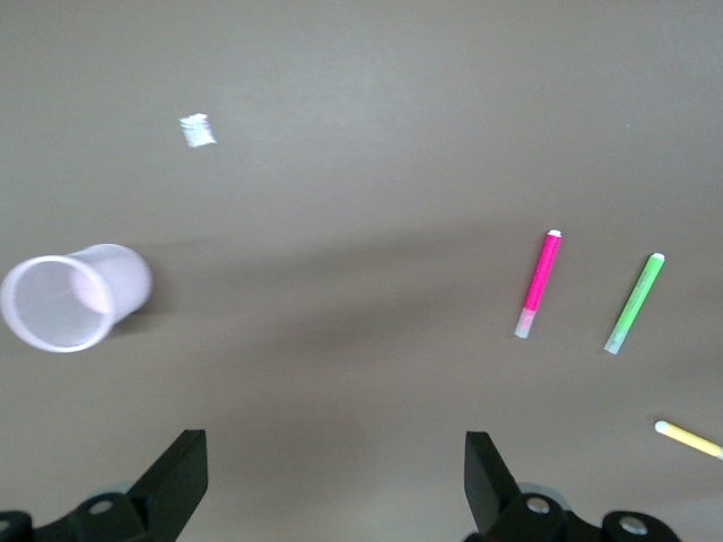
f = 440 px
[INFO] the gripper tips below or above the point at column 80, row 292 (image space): below
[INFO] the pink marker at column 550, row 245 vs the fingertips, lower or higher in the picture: higher
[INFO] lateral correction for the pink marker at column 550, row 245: 22.2cm right
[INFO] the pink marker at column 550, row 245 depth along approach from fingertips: 34.3cm
